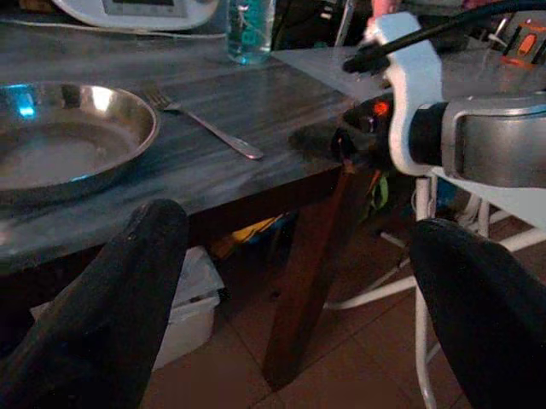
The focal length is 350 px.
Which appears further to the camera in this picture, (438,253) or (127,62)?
(127,62)

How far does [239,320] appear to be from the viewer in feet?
3.162

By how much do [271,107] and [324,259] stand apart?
0.808 feet

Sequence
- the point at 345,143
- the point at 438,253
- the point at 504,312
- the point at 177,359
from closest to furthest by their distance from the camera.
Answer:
the point at 504,312
the point at 438,253
the point at 345,143
the point at 177,359

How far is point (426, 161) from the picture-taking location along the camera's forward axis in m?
0.237

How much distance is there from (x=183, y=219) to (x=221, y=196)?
184mm

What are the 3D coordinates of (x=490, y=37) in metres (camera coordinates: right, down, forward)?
(0.584, -0.446, 0.928)

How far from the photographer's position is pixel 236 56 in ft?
1.771

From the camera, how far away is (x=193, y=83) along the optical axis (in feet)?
1.474

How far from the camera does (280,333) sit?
72.2cm

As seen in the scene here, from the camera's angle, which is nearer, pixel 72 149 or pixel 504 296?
pixel 504 296

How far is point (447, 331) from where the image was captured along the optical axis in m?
0.081

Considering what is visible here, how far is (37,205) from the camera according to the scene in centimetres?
23.3

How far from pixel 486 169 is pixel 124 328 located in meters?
0.211

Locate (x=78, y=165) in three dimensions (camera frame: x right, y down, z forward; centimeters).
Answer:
(-15.9, -3.0, 27.7)

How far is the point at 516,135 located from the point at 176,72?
1.383ft

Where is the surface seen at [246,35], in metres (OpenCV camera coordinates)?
(-0.044, -0.251, 0.517)

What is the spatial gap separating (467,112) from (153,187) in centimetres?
22.2

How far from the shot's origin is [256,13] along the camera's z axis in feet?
1.649

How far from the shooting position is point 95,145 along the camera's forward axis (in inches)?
11.74

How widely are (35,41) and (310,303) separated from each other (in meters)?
0.590

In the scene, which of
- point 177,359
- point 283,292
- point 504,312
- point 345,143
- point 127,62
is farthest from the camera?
point 177,359

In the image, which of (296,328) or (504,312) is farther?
(296,328)
